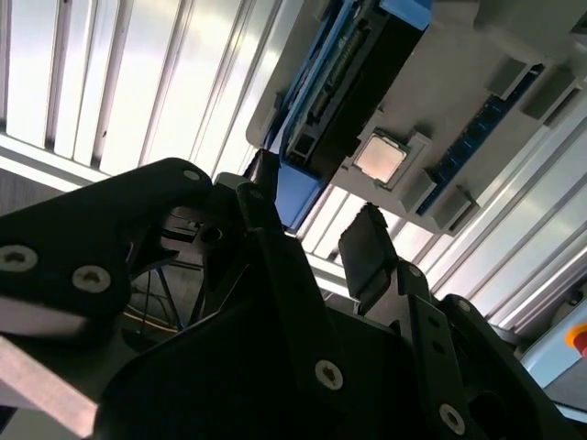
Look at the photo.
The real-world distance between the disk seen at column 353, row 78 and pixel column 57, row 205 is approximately 10.5cm.
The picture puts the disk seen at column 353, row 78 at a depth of 13.4cm.
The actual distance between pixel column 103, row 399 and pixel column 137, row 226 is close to 3.8cm.
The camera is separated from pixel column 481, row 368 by 9.8cm.
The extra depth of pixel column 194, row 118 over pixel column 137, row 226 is 22.2cm.
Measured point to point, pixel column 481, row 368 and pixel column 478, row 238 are 29.2cm apart.
